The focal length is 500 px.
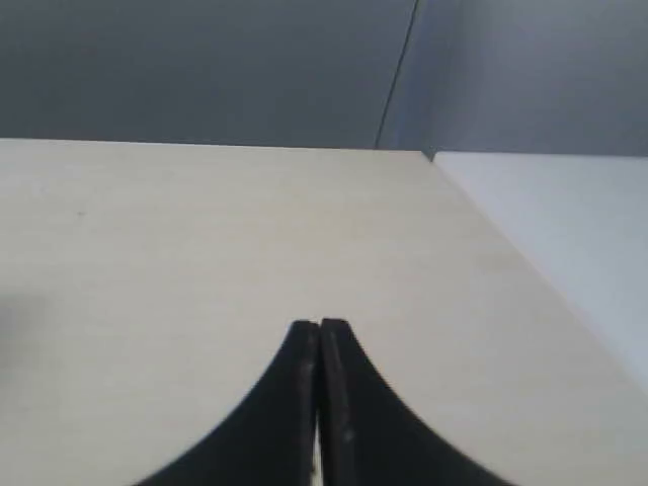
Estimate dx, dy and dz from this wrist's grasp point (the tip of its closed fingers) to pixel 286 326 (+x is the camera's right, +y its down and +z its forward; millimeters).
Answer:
(-28, 50, 271)

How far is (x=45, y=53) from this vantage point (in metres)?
0.787

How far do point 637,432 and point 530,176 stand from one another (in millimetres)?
417

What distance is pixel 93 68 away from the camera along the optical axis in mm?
810

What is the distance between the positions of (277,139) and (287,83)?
0.105m

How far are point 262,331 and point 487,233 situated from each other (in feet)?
0.977

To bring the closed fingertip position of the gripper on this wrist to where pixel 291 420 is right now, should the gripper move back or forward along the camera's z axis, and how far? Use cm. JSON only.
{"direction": "back", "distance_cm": 4.5}

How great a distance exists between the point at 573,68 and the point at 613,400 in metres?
0.659

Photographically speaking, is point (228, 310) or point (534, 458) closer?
point (534, 458)

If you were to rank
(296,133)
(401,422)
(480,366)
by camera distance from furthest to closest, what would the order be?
(296,133) > (480,366) > (401,422)

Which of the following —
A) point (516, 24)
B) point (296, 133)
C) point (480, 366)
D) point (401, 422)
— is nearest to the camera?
point (401, 422)

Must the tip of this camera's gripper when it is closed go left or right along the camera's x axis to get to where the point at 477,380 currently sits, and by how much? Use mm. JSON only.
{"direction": "right", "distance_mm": 116}

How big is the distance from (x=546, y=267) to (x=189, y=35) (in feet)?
2.064

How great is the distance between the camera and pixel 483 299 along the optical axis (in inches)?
17.95

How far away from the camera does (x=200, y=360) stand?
352mm

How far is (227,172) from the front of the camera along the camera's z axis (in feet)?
1.941

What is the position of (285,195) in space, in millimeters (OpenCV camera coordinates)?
(-43, -30, 564)

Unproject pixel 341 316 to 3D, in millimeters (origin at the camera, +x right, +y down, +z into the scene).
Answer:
(16, 77, 409)

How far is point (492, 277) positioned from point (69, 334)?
36.9 centimetres

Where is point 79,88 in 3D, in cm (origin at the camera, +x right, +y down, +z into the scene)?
(-39.7, -21.8, 82.4)

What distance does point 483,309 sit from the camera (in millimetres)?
445

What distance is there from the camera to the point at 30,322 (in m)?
0.360

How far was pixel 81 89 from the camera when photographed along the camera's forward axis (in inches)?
32.49

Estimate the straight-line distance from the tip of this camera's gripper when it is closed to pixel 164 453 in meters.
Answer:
0.220

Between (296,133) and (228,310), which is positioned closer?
(228,310)

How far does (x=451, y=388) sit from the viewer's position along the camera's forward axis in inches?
14.27

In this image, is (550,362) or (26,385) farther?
(550,362)
